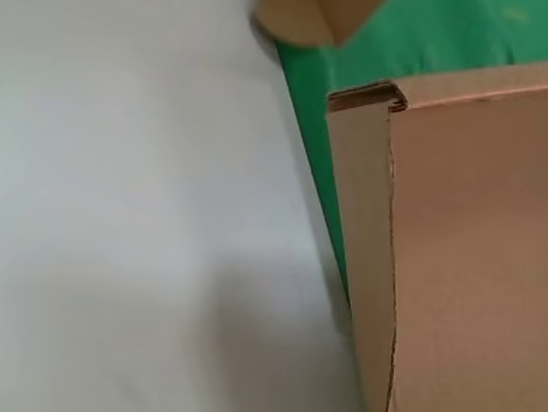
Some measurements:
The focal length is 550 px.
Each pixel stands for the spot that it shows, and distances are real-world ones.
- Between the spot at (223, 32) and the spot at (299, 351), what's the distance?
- 0.183 m or so.
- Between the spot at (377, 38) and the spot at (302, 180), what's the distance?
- 0.135 m or so.
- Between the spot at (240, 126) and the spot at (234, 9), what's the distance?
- 0.080 m or so.
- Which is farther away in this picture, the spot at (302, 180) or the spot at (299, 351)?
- Farther: the spot at (302, 180)
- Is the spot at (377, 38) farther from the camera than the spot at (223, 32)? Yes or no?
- yes
